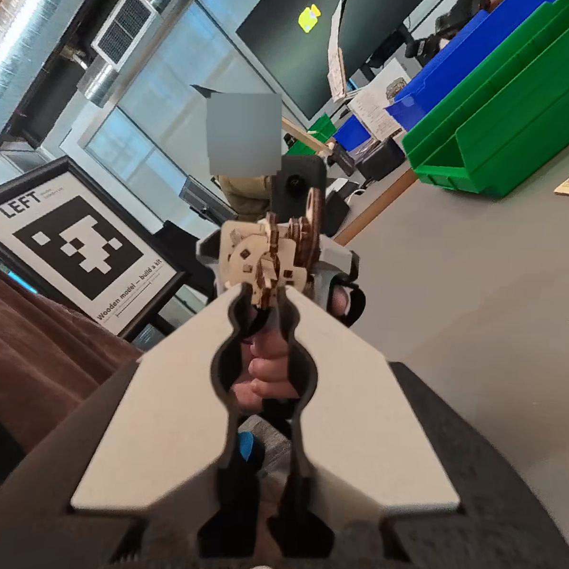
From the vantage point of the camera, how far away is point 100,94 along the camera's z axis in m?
4.344

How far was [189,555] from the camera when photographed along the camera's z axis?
0.053 m

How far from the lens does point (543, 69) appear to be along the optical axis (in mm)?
429

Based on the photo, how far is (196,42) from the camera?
491.1 cm

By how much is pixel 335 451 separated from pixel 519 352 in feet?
0.882

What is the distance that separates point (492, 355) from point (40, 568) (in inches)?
12.60

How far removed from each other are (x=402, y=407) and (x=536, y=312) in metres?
0.279

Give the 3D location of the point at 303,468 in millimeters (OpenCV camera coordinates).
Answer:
(3, 35, 67)

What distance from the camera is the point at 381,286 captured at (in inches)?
21.42

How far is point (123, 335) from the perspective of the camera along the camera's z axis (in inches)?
24.41

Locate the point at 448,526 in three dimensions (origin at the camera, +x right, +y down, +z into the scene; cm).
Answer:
(2.6, 3.9, 5.7)

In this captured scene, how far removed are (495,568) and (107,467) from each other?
0.065 meters

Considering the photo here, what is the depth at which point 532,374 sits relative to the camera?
0.857 ft

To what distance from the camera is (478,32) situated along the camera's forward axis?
780 millimetres

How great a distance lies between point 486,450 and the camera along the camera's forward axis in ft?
0.233

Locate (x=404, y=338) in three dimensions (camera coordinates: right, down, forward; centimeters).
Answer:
(12.6, 6.1, 40.5)
